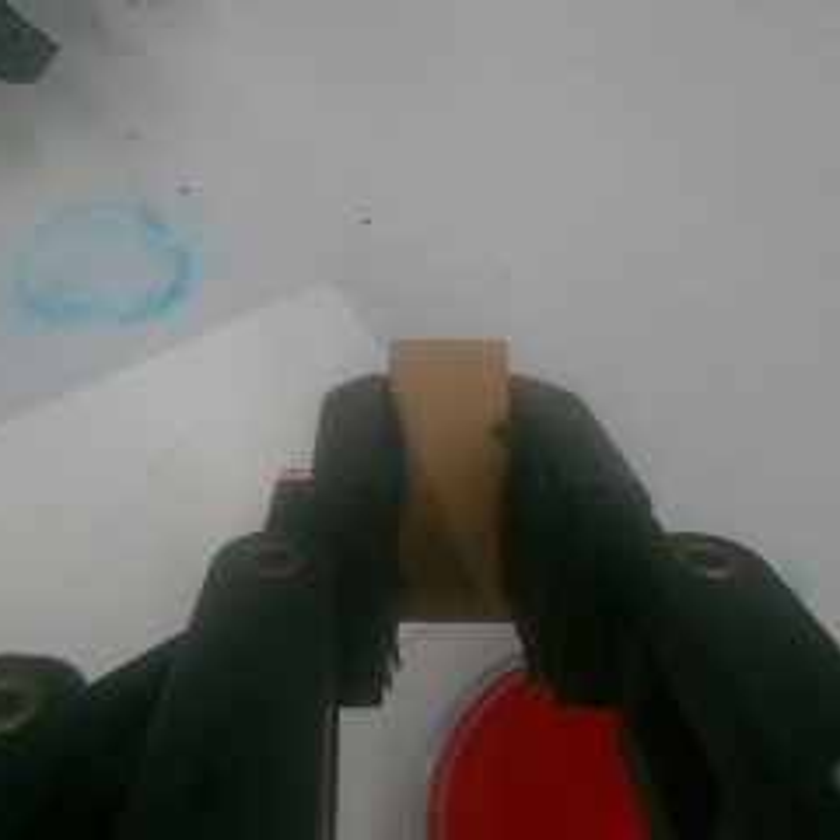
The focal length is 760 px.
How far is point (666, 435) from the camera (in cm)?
21.4
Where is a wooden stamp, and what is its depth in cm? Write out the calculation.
Location: (449, 474)
Endpoints: (449, 340), (453, 620)
Size in pixels = sqrt((453 - 449)**2 + (620 - 340)**2) = 280 px
Physical size ~ 3.5 cm
Depth = focal length * physical size / size in pixels = 760 * 3.5 / 280 = 9.5 cm
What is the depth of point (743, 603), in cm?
6.5
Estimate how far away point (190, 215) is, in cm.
23.3
